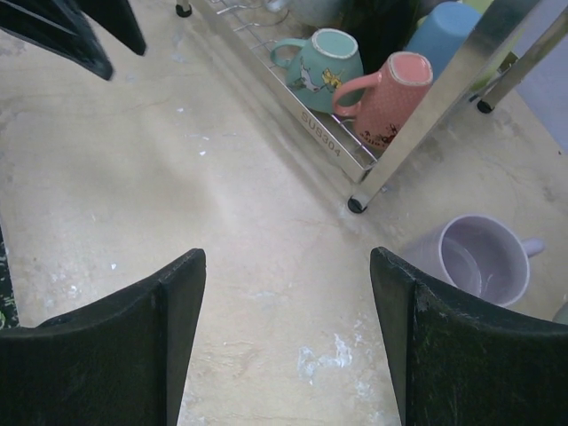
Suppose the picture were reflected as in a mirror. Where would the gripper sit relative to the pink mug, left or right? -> Right
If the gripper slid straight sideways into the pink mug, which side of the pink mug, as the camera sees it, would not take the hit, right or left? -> Right
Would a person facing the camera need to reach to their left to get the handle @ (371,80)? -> Yes
